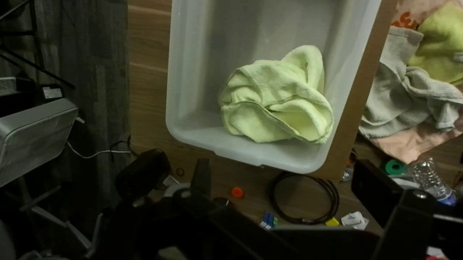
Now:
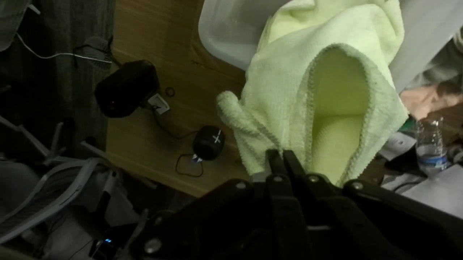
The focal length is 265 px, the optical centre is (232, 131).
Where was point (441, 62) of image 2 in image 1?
[408, 107]
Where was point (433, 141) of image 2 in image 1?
[433, 183]
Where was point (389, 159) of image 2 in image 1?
hidden
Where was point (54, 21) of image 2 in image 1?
[95, 127]
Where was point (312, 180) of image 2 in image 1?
on the gripper
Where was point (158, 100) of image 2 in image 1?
[172, 181]
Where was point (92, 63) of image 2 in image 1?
[125, 155]
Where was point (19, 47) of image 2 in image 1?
[68, 152]
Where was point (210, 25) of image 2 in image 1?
[175, 120]
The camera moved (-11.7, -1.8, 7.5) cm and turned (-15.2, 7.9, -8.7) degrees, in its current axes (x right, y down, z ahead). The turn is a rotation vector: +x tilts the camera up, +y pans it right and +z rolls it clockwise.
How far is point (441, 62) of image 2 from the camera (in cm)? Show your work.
Match in image 1: (408, 107)
Lens distortion: small
With the camera's turn undone = (408, 107) rotated by (15.2, -7.9, 8.7) degrees = (373, 62)
Parallax in x = 373 - 441 = -68 px
Pixels from centre = 373 - 232 = 141 px
Depth = (focal length * move right - pixels from centre * move ahead) / parallax = (265 * (-11.7) - 141 * 7.5) / (-68) = (-3100.5 - 1057.5) / (-68) = -4158 / (-68) = 61.1 cm
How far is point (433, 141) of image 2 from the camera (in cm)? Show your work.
Match in image 1: (433, 183)
Lens distortion: small
With the camera's turn undone = (433, 183) rotated by (15.2, -7.9, 8.7) degrees = (372, 135)
Parallax in x = 372 - 433 = -61 px
Pixels from centre = 372 - 232 = 140 px
Depth = (focal length * move right - pixels from centre * move ahead) / parallax = (265 * (-11.7) - 140 * 7.5) / (-61) = (-3100.5 - 1050) / (-61) = -4150.5 / (-61) = 68.0 cm
